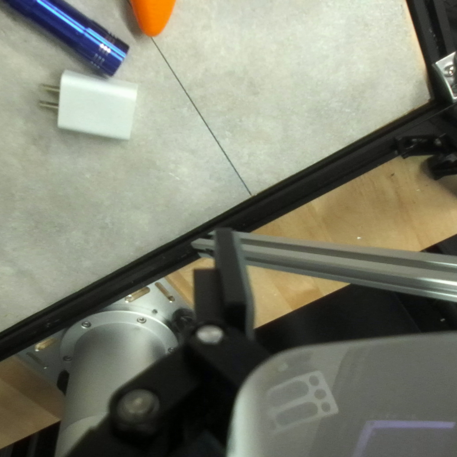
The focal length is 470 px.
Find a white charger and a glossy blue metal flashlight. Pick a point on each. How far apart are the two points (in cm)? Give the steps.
White charger: pixel (94, 106), depth ≈ 32.5 cm
Glossy blue metal flashlight: pixel (103, 52), depth ≈ 30.9 cm
Offset across the image ≈ 3.3 cm
Depth offset = 32.5 − 30.9 = 1.6 cm
Straight-line distance = √(offset across the image² + depth offset²) = √(3.3² + 1.6²) = 3.7 cm
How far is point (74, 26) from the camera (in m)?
0.301
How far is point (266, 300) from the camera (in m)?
0.477
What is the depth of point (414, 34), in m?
0.337
